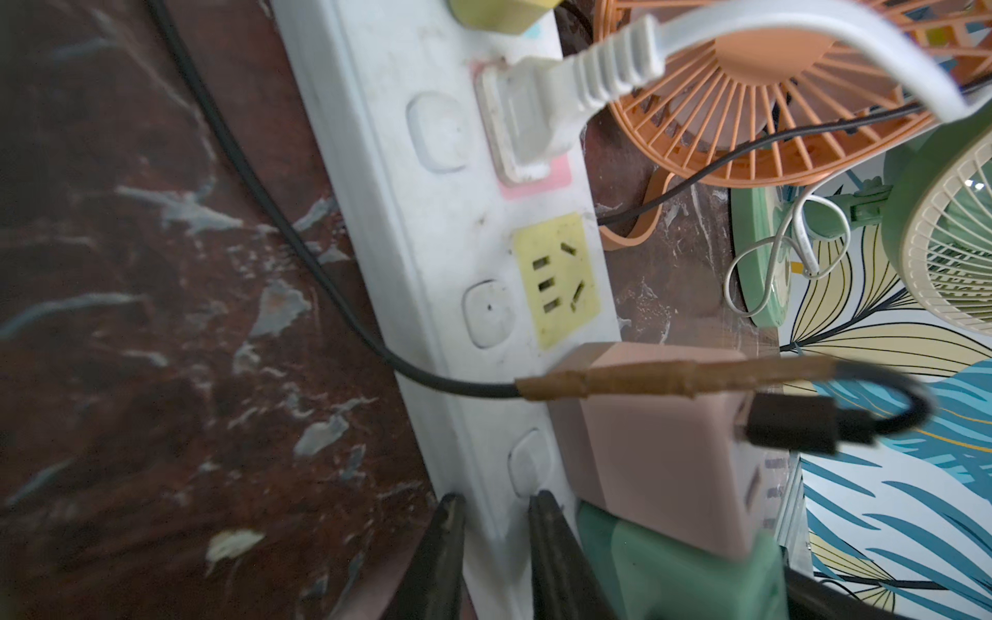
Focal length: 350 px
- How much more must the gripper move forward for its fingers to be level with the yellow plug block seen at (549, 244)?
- Around 4.1 centimetres.
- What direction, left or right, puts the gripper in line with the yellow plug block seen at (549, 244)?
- Right.
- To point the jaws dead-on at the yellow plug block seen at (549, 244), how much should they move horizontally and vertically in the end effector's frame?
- 1.7 centimetres right / 5.6 centimetres up.
